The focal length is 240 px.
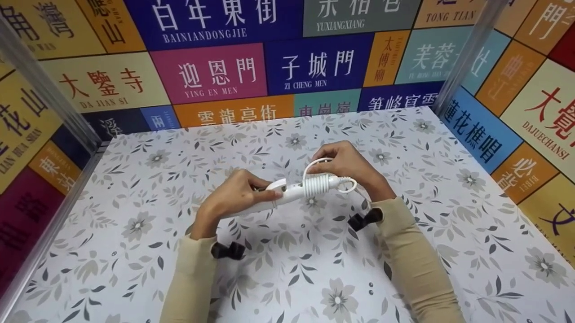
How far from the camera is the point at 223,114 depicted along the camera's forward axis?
2.648 feet

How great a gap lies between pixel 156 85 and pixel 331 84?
0.541m

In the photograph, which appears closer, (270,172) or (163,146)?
(270,172)

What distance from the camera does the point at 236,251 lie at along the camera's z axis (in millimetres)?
416

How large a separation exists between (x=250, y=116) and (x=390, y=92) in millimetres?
487

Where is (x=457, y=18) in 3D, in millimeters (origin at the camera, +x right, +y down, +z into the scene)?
(482, -404, 650)

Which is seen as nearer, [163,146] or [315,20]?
[315,20]

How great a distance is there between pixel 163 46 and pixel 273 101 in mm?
346

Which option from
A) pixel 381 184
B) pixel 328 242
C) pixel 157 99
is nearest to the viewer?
pixel 381 184

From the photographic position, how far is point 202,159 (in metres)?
0.716

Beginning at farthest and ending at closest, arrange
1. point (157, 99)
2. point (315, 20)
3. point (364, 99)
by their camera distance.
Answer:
point (364, 99)
point (157, 99)
point (315, 20)

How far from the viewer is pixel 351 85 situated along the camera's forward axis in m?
0.775

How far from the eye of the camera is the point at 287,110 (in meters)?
0.819

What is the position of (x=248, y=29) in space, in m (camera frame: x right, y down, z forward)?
(-0.088, -0.356, 0.618)

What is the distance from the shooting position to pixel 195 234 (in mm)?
380

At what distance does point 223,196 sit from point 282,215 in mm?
217

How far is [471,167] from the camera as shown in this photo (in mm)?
663

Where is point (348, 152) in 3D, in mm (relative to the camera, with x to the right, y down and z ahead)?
(126, -25, 447)

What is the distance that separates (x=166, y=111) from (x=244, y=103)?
0.255 metres

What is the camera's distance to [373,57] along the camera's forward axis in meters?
0.711

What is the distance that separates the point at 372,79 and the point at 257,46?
0.379 meters

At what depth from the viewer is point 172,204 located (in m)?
0.612

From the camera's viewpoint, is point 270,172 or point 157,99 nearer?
point 270,172
